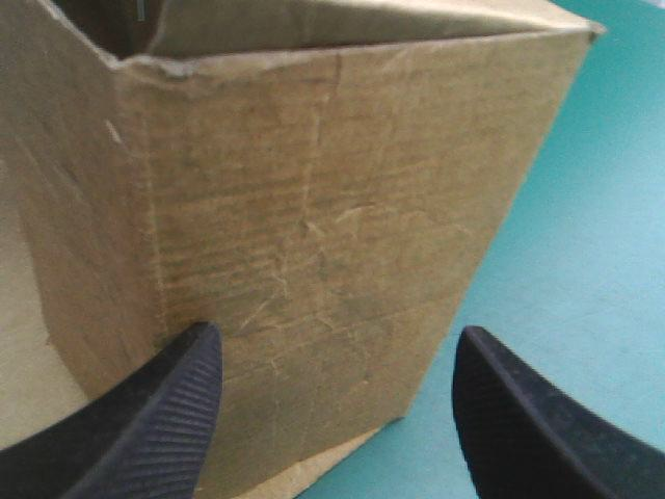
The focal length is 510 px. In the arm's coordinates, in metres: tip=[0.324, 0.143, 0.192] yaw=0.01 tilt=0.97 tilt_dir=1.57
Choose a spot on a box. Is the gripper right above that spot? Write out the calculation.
Box: at (294, 174)
Where the gripper would land: (323, 458)
Error right in the picture: about -0.011 m
Error up in the picture: about 0.025 m
Picture right, in the arm's axes = (cos(yaw), sin(yaw)) = (cos(0.01), sin(0.01)) = (1.000, 0.010)
Picture up, in the arm's axes = (-sin(yaw), cos(yaw)) = (-0.010, 1.000)
Move = error right * picture right + error up * picture up = -0.011 * (1.000, 0.010) + 0.025 * (-0.010, 1.000) = (-0.011, 0.025) m
Target = tip + move = (0.324, 0.143) + (-0.011, 0.025) = (0.313, 0.168) m
Distance to move = sqrt((-0.011)^2 + 0.025^2) = 0.027 m
Lined up (within 0.02 m)? 0.027 >= 0.02, so no
